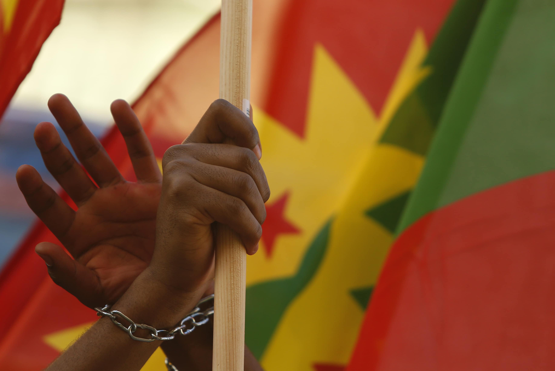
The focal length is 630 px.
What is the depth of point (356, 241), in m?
0.736
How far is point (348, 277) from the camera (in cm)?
73.1
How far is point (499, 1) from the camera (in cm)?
68.3
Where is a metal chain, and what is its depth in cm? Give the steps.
Location: (165, 334)
Edges: (96, 315), (209, 319)
Size in the image = √((209 − 96)² + (319 − 315)²) = 113 px
Physical size ≈ 9.2 cm
Depth = focal length × physical size ÷ size in the image = 630 × 9.2 ÷ 113 = 51.3 cm
